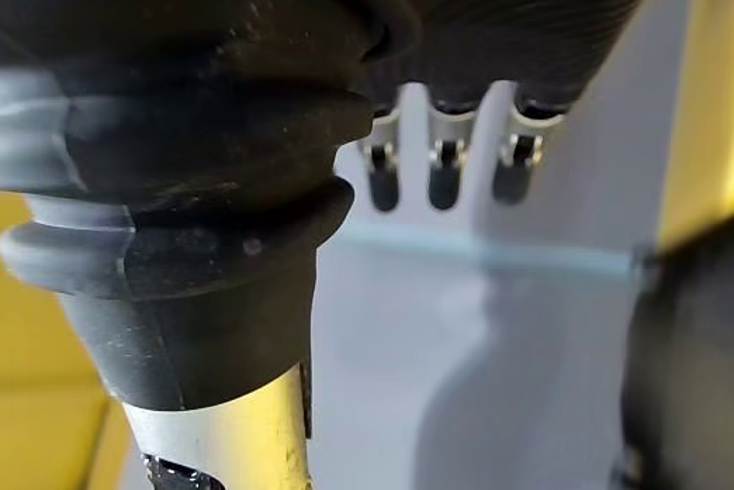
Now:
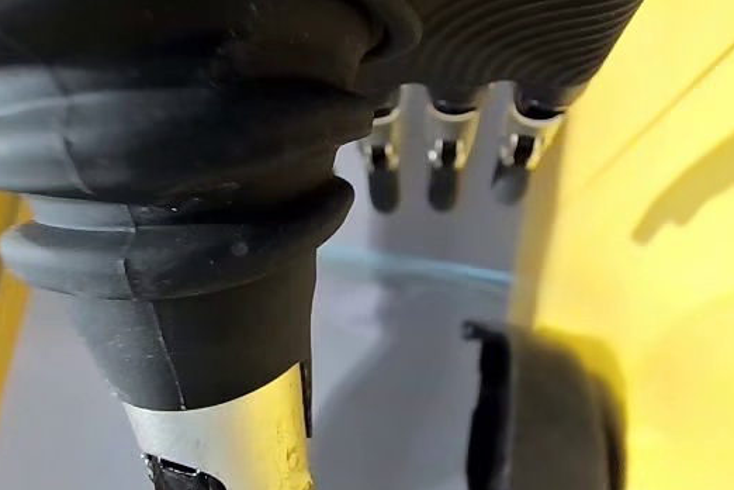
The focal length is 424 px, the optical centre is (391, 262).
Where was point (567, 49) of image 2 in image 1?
on the gripper
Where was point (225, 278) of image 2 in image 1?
on the gripper
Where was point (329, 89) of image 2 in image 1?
on the gripper
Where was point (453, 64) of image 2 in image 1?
on the gripper
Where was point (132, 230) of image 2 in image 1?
on the gripper
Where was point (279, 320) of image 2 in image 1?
on the gripper
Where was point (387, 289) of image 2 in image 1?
[493, 281]
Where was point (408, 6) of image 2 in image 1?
on the gripper
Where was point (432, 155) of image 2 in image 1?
on the gripper
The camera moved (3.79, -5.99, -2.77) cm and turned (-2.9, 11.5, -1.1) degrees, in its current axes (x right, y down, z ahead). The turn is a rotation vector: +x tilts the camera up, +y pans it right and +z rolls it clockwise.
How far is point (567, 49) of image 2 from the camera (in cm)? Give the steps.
Same point in image 1: it moves with the camera, so can't triangulate
Estimated depth ≈ 8.5 cm
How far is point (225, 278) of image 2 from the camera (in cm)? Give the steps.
Same point in image 1: it moves with the camera, so can't triangulate
Estimated depth ≈ 5.6 cm
